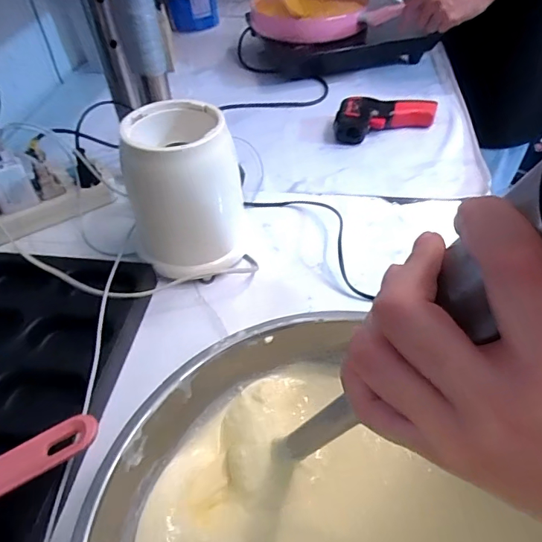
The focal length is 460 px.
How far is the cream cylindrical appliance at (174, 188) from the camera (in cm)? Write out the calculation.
Edge pixels: (166, 101), (202, 273)
Real span ≈ 19.8 cm
Apparent span = √((202 - 166)² + (273 - 101)²) = 176 px
Distance from the camera = focal length · real span / apparent span = 460 · 19.8 / 176 = 51.8 cm
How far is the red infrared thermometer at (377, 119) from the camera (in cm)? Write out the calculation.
Edge pixels: (333, 121), (433, 120)
Real span ≈ 16.6 cm
Apparent span = √((433 - 333)² + (121 - 120)²) = 100 px
Distance from the camera = focal length · real span / apparent span = 460 · 16.6 / 100 = 76.4 cm
